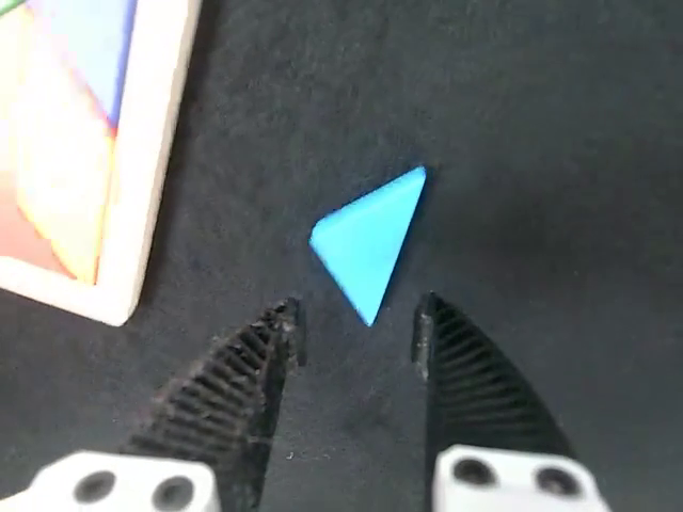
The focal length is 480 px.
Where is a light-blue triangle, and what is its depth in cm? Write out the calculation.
Pixel: (368, 240)
Edges: (321, 218), (401, 248)
Size in the image = sqrt((401 - 321)^2 + (248 - 218)^2) = 85 px
Real size ≈ 2.4 cm
Depth = focal length * real size / size in the image = 480 * 2.4 / 85 = 13.6 cm
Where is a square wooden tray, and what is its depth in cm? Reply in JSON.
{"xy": [149, 161], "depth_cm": 13.2}
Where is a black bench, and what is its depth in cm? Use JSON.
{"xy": [555, 128], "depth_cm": 12.8}
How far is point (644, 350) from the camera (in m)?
0.160
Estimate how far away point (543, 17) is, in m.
0.116
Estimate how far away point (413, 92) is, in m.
0.126
